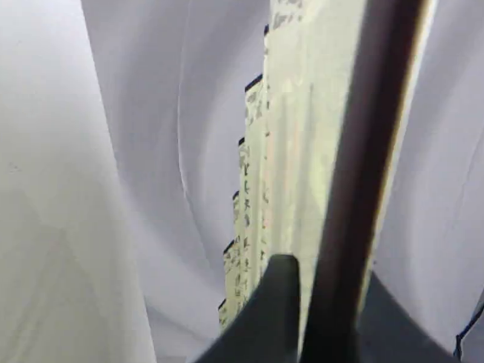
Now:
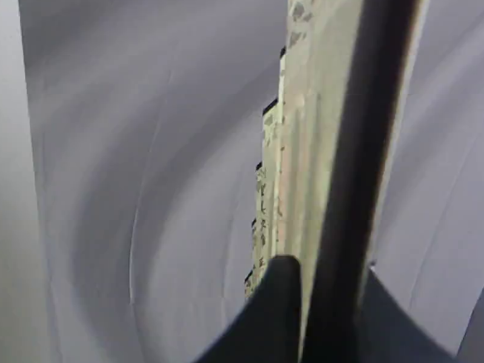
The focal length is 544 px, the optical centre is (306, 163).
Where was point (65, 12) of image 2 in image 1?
out of view
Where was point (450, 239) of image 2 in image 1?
out of view
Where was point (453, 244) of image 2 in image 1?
out of view
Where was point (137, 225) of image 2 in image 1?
[181, 114]
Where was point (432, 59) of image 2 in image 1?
out of view
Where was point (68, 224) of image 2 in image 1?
[111, 118]
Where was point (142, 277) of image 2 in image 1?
[192, 168]
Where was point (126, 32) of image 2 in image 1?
out of view
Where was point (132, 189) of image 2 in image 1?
[172, 76]
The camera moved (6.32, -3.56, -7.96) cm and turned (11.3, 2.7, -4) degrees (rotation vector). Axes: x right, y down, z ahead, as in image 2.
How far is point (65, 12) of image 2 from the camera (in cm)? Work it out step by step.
In image 1: out of view, so can't triangulate
Depth ≈ 110.7 cm
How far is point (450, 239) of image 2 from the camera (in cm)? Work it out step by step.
In image 1: out of view, so can't triangulate
Depth ≈ 146.1 cm
